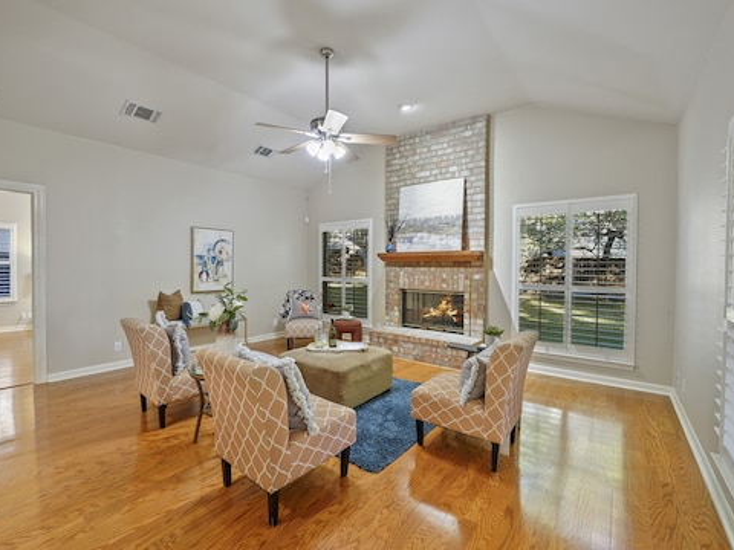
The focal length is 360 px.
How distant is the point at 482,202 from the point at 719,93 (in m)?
2.76

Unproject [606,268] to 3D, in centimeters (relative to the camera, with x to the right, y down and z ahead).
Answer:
(280, -8, 430)

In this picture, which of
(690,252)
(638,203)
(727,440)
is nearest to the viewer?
(727,440)

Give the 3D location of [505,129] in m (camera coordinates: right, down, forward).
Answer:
(1.87, -1.98, 4.93)

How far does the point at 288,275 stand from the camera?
23.3 ft

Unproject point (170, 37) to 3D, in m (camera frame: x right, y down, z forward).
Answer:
(-1.85, -2.23, 3.32)

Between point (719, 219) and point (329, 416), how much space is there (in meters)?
2.82

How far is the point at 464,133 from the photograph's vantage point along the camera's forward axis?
5.21 m

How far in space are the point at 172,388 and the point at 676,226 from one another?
526cm

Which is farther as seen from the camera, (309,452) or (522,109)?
(522,109)

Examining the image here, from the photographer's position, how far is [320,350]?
13.0 feet

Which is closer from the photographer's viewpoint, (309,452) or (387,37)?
(309,452)

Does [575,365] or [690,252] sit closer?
[690,252]

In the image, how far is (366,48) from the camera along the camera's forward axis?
11.2 feet

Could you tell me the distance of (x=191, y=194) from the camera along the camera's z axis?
552 centimetres

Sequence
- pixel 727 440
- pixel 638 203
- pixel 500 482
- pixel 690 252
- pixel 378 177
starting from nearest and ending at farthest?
pixel 727 440 → pixel 500 482 → pixel 690 252 → pixel 638 203 → pixel 378 177

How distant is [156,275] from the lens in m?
5.18

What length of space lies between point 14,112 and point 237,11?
2.89m

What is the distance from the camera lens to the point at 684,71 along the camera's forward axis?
2.87 metres

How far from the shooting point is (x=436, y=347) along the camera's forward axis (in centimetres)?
511

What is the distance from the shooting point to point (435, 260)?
5439 mm

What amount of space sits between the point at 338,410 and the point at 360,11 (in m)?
3.10

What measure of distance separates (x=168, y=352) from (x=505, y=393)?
9.00 ft
